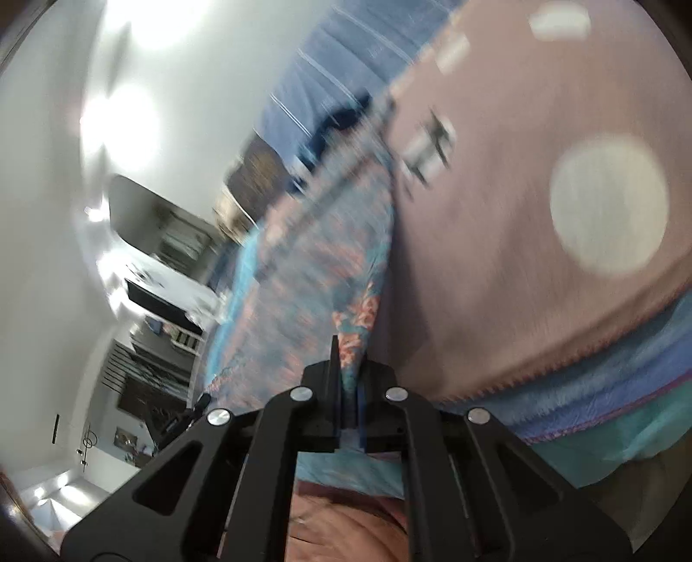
Depth of pixel 145,362 minus depth of pixel 229,134 in centimetres? -> 223 cm.
How much farther than pixel 327,99 is pixel 280,123 from the camera in centimetres? -> 20 cm.
In the actual world, pixel 314,384 is how far from pixel 229,134 in centimetres? -> 180 cm.
Which is nearer in depth, pixel 305,65 or pixel 132,257? -> Pixel 305,65.
Check: pixel 314,384 nearer than 5 cm to camera? Return a boolean. -> False
how far apart pixel 132,257 and pixel 327,99
In centimetres, please. -> 317 cm.
What distance is there between pixel 305,65 and pixel 280,123 in centimetres? -> 36 cm.
